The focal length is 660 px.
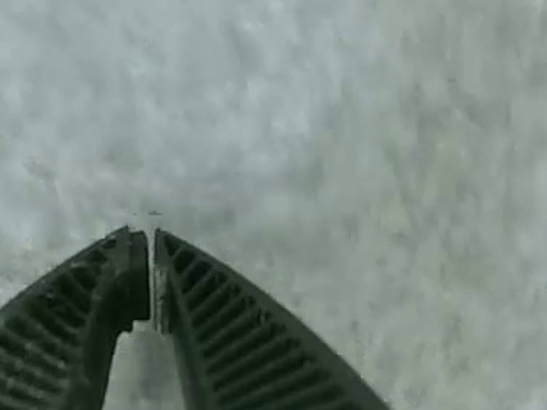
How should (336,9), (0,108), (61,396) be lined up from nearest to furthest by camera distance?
(61,396), (0,108), (336,9)

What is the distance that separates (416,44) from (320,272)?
5.7 cm

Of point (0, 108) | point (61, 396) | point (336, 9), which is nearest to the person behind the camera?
point (61, 396)

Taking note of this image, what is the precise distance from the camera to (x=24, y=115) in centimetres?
12.9

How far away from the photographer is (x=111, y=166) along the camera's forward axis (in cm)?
13.6

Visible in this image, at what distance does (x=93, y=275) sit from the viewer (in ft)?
0.369

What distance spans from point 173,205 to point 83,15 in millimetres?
45

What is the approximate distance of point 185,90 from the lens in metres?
0.139

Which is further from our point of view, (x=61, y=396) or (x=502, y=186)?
(x=502, y=186)

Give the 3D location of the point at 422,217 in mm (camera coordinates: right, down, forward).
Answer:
(34, 3, 157)

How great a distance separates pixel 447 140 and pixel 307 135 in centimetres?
3.4

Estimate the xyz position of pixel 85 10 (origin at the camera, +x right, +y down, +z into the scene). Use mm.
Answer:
(-39, -41, 132)

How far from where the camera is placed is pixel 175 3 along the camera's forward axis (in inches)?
5.44

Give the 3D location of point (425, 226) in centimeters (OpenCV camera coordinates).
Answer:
(3.4, 0.5, 15.7)

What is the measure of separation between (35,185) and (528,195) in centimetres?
11.4

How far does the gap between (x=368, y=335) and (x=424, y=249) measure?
0.076 ft

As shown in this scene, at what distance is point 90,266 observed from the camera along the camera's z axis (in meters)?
0.114

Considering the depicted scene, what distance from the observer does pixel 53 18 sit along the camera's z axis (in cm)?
13.1

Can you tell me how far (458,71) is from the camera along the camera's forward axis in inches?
6.29

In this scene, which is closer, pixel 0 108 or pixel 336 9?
pixel 0 108

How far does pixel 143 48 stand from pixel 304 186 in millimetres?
46

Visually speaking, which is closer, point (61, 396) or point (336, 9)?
point (61, 396)

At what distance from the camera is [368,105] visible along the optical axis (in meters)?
0.153
